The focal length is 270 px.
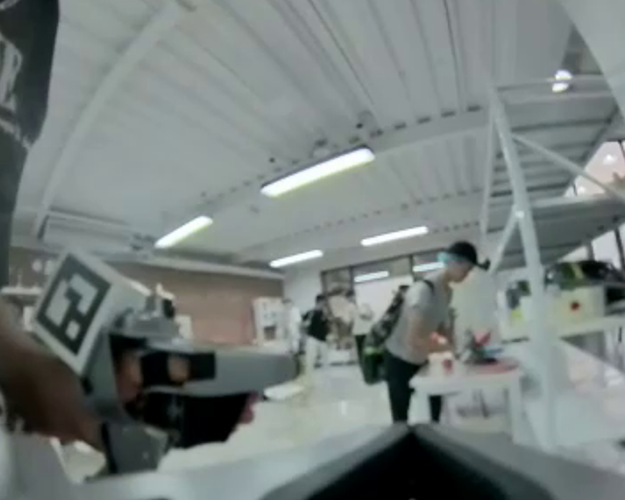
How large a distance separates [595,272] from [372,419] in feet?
8.237

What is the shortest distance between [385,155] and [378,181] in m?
0.951

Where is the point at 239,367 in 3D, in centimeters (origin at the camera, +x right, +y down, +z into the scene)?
(-5.1, 7.4, 17.1)

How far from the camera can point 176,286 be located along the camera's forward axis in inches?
201.50

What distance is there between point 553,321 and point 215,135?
289.4 centimetres

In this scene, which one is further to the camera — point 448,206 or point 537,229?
point 448,206

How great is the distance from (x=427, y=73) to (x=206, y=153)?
2185 mm

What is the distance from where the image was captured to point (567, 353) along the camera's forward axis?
119.1 cm

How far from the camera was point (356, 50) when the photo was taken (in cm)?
168.6

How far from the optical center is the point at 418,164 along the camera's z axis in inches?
119.66

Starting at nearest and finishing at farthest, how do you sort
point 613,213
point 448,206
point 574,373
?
point 613,213 → point 574,373 → point 448,206

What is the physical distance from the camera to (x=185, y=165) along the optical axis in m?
2.996

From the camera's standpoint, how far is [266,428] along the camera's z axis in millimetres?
2735

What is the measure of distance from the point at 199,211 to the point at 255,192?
3.524 feet

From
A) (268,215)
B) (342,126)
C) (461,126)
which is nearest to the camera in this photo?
(461,126)

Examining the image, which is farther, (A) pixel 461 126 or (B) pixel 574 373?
(A) pixel 461 126

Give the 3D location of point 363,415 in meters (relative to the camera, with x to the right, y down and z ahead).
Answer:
(0.463, 1.818, 2.569)

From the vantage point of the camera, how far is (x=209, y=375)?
163mm

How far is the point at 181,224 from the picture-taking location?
378.6 cm

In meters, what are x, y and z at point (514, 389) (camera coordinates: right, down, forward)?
(0.920, 0.659, 0.893)

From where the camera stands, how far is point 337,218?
4.655 metres

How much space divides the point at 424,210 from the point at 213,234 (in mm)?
3620

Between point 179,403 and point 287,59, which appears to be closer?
point 179,403
